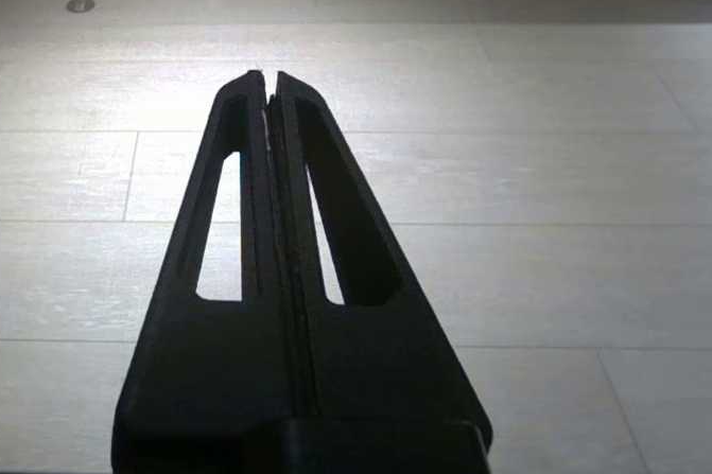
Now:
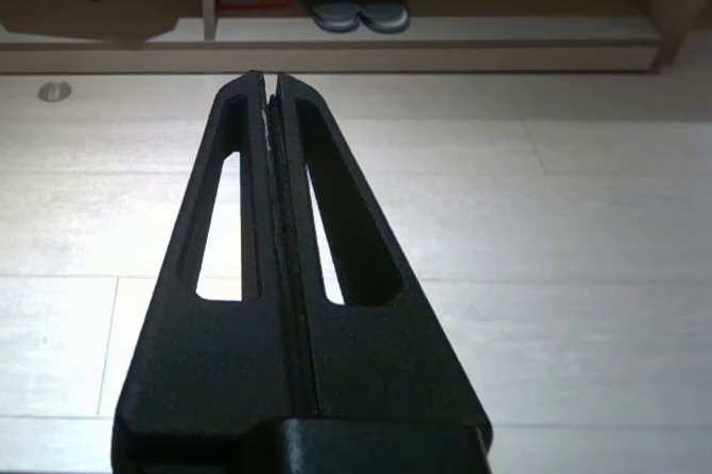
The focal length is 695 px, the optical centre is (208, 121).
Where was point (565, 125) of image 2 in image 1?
[509, 26]
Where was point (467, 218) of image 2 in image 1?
[422, 91]
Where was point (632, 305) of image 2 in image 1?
[551, 148]
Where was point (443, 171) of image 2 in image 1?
[404, 58]
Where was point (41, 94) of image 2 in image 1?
[69, 7]
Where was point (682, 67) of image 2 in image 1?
out of view
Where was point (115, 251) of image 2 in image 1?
[134, 115]
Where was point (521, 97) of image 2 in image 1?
[474, 6]
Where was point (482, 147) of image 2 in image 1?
[438, 42]
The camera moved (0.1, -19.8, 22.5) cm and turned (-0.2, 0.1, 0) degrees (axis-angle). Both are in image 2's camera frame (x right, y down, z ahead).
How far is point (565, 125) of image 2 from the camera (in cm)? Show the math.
Same point in image 1: (509, 26)
Lens distortion: small
Corrected for the turn = (509, 26) rotated by (0.2, -0.1, 0) degrees = (508, 24)
Shift in y = 24 - 125 = -101 px
Pixels from centre = 24 - 121 = -97 px
Depth = (focal length * move down - pixels from centre * move ahead) / shift = (695 * (-19.8) - (-97) * 22.5) / (-101) = (-13761 - (-2182.5)) / (-101) = -11578.5 / (-101) = 114.6 cm
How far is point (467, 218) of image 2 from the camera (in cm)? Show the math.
Same point in image 1: (422, 91)
Lens distortion: small
Corrected for the turn = (422, 91) rotated by (0.2, -0.1, 0) degrees = (421, 89)
Shift in y = 89 - 218 = -129 px
Pixels from centre = 89 - 121 = -32 px
Depth = (focal length * move down - pixels from centre * move ahead) / shift = (695 * (-19.8) - (-32) * 22.5) / (-129) = (-13761 - (-720)) / (-129) = -13041 / (-129) = 101.1 cm
